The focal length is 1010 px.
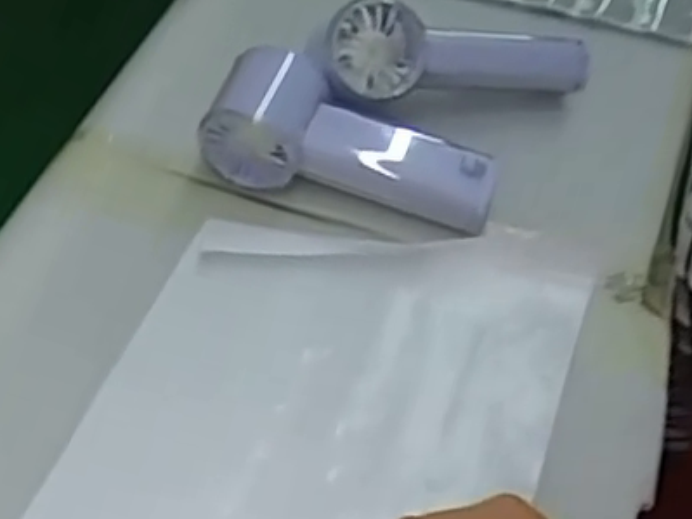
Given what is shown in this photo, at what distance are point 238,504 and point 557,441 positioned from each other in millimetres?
143

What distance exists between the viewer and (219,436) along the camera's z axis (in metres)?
0.440

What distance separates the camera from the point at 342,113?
1.743 ft

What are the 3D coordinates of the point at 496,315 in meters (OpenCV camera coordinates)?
(0.071, 0.026, 0.484)

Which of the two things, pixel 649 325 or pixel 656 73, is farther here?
pixel 656 73

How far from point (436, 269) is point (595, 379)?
8.9 cm

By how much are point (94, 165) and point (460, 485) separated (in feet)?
0.855

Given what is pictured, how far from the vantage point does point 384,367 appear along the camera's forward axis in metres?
0.468

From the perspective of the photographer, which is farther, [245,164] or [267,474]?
[245,164]

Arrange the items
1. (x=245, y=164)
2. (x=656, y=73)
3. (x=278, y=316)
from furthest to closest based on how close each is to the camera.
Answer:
(x=656, y=73), (x=245, y=164), (x=278, y=316)

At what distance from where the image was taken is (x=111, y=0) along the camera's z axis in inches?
40.41

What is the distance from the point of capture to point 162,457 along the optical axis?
0.432 m

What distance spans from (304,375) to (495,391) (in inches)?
3.48

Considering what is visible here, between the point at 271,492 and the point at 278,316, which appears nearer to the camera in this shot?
the point at 271,492

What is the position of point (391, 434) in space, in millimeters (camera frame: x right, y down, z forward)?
(20, 79, 455)

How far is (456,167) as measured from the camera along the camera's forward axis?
516 mm

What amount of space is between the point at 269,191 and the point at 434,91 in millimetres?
102

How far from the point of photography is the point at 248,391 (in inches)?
17.76

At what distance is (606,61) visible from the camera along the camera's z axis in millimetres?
575

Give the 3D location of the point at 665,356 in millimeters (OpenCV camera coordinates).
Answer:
(151, 46, 491)

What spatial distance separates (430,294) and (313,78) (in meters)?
0.130

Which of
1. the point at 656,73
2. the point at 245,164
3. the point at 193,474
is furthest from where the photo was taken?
the point at 656,73

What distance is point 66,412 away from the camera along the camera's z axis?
540 millimetres
